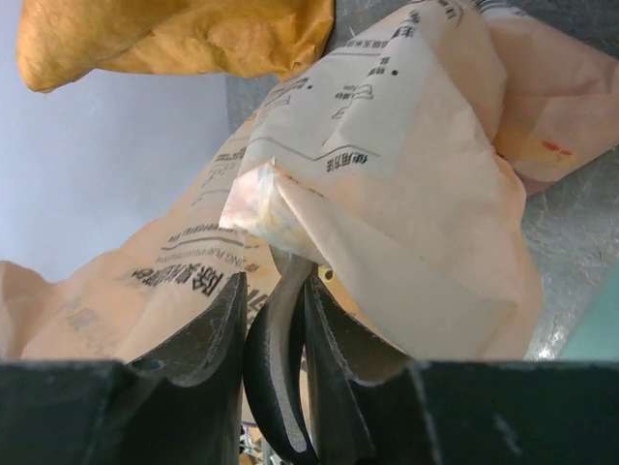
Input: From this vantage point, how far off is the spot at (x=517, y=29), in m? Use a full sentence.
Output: From where the picture was taken, the spot at (x=517, y=29) is about 0.190 meters away.
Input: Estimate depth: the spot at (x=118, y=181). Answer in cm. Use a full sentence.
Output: Looking through the camera, the spot at (x=118, y=181) is about 76.1 centimeters away.
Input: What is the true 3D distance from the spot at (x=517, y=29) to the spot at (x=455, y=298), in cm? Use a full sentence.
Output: Between the spot at (x=517, y=29) and the spot at (x=455, y=298), the distance is 13.0 centimeters.
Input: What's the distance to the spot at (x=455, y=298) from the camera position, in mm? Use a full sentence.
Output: The distance from the camera to the spot at (x=455, y=298) is 140 millimeters.
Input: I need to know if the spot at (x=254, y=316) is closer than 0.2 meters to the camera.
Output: yes
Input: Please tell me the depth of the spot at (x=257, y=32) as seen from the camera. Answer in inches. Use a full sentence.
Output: The depth of the spot at (x=257, y=32) is 14.7 inches.
